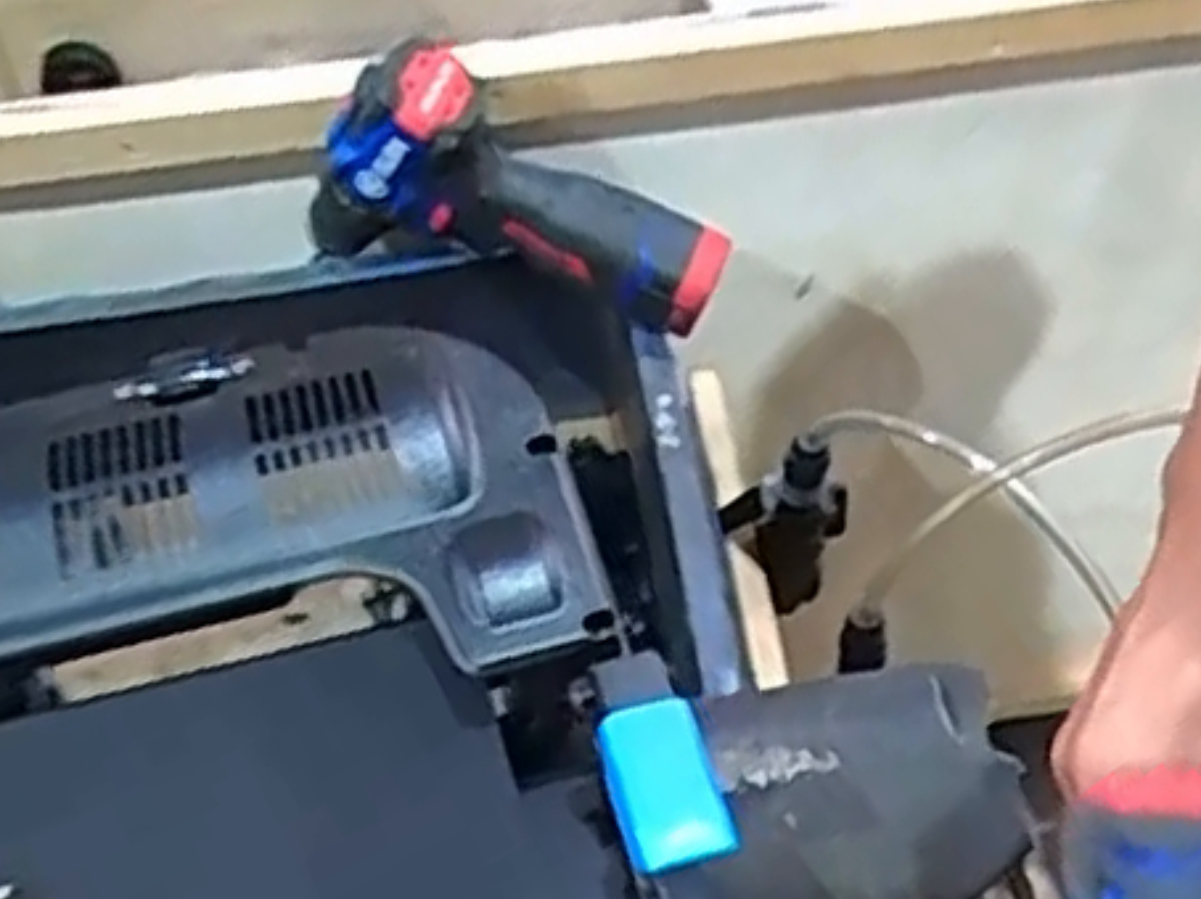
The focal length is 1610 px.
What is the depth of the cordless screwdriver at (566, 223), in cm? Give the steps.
Edges: (322, 151), (732, 245)
Actual size parallel to the image plane ≈ 21.4 cm
Apparent size = √((732 − 322)² + (245 − 151)²) = 421 px
Distance from the camera = focal length × actual size ÷ apparent size = 1610 × 21.4 ÷ 421 = 81.8 cm
